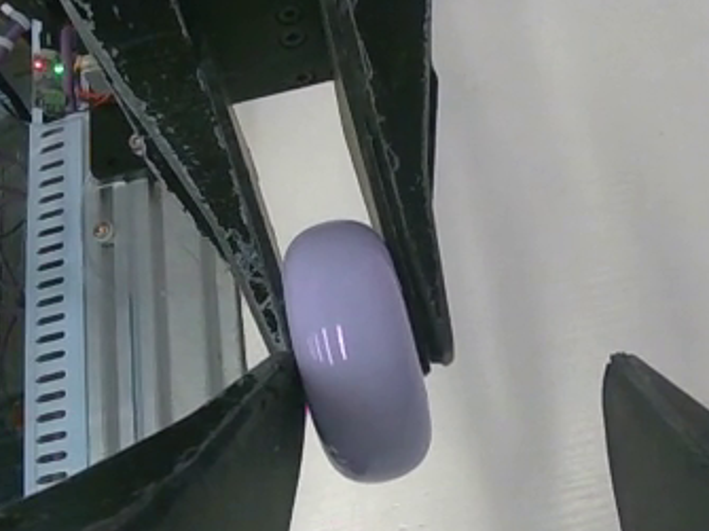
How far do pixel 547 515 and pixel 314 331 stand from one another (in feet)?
0.89

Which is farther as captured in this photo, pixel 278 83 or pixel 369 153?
pixel 278 83

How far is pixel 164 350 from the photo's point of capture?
46.4 centimetres

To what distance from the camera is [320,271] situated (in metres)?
0.15

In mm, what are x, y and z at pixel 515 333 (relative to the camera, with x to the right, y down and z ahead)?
(81, 34, 406)

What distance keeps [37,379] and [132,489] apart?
42.5cm

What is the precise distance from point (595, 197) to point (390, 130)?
287 millimetres

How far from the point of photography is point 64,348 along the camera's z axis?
48.4 cm

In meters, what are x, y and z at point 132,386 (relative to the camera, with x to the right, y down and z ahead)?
(-0.118, 0.065, 0.463)

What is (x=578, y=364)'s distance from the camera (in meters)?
0.39

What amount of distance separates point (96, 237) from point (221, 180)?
367mm

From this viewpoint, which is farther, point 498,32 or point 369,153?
point 498,32

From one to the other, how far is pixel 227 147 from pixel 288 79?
5.3 cm

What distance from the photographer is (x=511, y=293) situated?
1.354 feet

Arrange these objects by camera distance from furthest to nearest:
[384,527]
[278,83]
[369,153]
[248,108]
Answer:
1. [248,108]
2. [384,527]
3. [278,83]
4. [369,153]

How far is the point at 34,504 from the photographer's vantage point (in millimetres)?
85

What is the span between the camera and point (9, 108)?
56.1 centimetres

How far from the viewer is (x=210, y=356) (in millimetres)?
455

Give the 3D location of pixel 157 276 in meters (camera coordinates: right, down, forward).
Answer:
(-0.109, 0.006, 0.480)

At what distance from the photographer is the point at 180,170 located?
6.06 inches

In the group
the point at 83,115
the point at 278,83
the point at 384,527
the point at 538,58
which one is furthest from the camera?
the point at 83,115

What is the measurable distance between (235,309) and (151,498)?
1.237ft

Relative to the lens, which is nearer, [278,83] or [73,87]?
[278,83]
